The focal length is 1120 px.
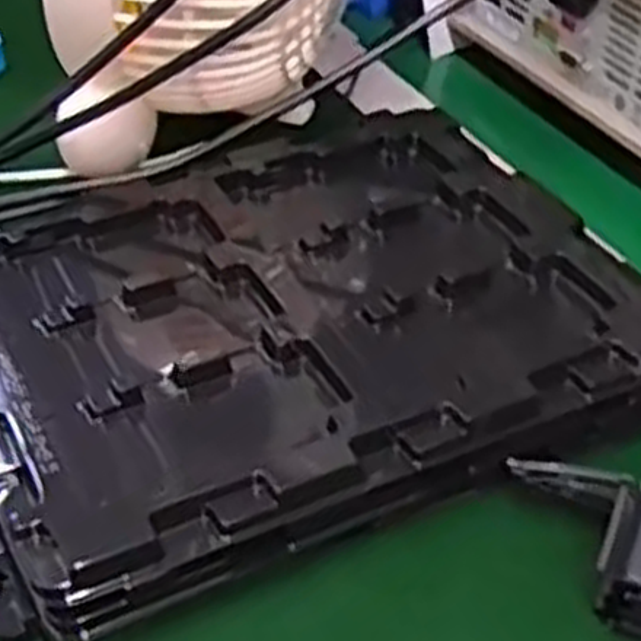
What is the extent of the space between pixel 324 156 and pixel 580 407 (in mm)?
202

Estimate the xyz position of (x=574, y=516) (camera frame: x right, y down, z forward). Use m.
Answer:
(0.092, 0.071, 0.409)

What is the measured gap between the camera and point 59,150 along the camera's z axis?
0.554 metres

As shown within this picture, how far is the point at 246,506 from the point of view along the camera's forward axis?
14.95 inches

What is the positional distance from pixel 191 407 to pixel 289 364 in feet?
0.143

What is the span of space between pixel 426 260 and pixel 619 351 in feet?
0.383

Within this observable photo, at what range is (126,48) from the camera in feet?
1.715

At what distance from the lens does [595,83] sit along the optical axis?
612 mm

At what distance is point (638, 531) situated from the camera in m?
0.370

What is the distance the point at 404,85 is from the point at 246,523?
0.392m

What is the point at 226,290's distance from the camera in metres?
0.488

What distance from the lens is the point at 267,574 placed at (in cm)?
38.5

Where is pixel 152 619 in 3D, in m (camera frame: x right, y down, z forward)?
(-0.057, 0.102, 0.376)

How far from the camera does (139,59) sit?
530mm

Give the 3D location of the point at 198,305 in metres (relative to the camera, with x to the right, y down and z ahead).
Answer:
(-0.053, -0.006, 0.485)

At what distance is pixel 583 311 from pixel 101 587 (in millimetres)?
219

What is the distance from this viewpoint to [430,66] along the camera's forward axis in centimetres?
72.5

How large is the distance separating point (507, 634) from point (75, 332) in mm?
217
